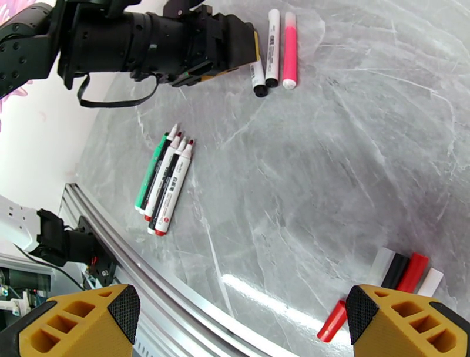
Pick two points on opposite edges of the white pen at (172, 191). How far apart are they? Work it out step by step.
Physical size ≈ 13.1 cm
Edges: (158, 235), (190, 140)
Size in the image = √((190 - 158)² + (235 - 140)²) = 100 px
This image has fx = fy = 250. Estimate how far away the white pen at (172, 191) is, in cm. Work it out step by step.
Depth = focal length × physical size / size in the image = 250 × 13.1 / 100 = 32.8 cm
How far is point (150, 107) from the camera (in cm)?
41.5
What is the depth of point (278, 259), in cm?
22.9
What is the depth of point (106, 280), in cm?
36.1
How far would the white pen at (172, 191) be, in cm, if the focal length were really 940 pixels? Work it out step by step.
Depth = focal length × physical size / size in the image = 940 × 13.1 / 100 = 123.1 cm
